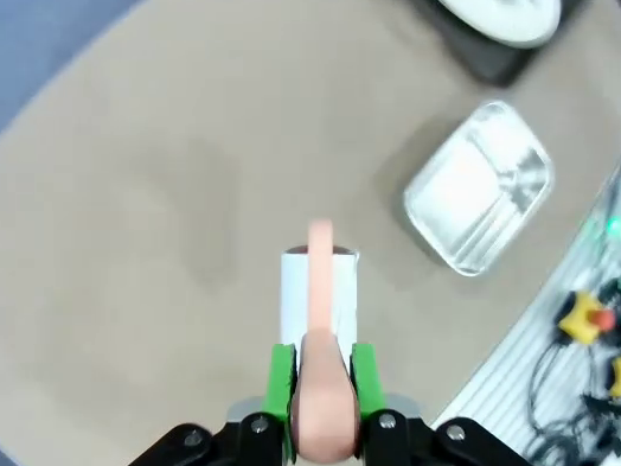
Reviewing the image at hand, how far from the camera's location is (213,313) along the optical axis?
1.414ft

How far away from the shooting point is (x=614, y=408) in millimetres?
591

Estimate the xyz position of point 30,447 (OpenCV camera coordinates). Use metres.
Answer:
(-0.329, 0.244, 0.381)

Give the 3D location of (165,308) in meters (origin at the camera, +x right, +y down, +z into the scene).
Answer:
(-0.149, 0.077, 0.420)

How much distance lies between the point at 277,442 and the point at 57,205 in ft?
1.312

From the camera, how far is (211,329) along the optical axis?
431mm

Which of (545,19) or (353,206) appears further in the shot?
(545,19)

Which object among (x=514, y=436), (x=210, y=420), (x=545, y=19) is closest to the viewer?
(x=210, y=420)

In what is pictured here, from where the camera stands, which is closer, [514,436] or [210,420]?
[210,420]

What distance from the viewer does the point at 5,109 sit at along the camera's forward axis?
1.107 metres

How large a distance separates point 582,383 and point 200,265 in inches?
30.78

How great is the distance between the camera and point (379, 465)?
8.8 centimetres

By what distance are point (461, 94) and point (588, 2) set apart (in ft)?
1.265

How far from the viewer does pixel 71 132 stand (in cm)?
39.7

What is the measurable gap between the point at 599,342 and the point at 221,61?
853 millimetres

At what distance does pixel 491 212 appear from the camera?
1.605 ft

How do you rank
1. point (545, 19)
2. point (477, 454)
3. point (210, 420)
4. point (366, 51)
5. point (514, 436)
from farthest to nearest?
point (514, 436), point (545, 19), point (366, 51), point (210, 420), point (477, 454)

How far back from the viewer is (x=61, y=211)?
395 millimetres

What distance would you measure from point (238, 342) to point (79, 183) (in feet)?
0.775

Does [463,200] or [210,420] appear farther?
[463,200]

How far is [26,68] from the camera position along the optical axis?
1117 millimetres

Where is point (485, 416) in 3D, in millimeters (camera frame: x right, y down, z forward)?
(309, 322, 669)

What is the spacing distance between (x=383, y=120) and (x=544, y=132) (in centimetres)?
24.8
